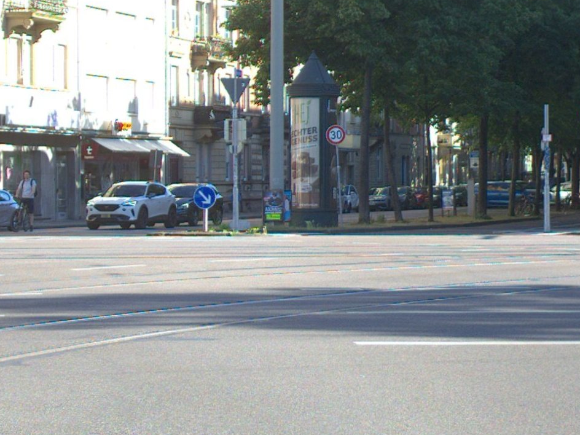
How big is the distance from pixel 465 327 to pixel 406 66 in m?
54.9

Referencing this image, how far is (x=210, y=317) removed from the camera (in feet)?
64.0

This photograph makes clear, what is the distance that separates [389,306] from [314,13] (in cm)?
5034

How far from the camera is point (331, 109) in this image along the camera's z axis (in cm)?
6499

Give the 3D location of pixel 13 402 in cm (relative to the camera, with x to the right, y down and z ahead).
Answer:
(-166, 111, 1268)

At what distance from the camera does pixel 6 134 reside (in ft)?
258

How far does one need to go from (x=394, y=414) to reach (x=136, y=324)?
656cm

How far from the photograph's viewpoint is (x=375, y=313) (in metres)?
20.2

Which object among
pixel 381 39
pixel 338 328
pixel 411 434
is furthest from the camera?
pixel 381 39

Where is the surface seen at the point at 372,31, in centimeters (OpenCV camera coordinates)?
(264, -593, 6745)

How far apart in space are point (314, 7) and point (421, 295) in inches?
1831

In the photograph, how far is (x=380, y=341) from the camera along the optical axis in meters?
17.3

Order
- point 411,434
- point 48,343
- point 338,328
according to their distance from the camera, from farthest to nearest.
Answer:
point 338,328
point 48,343
point 411,434

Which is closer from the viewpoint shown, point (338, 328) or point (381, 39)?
point (338, 328)

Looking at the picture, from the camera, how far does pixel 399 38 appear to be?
225 feet

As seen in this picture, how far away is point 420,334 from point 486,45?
51962 millimetres

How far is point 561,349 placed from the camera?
1674 centimetres

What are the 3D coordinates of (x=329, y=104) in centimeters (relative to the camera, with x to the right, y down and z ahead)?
(123, -346, 6503)

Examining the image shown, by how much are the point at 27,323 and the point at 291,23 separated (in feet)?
142

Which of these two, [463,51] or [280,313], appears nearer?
[280,313]

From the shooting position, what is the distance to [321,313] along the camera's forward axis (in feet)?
65.2

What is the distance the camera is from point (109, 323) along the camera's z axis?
1886 centimetres
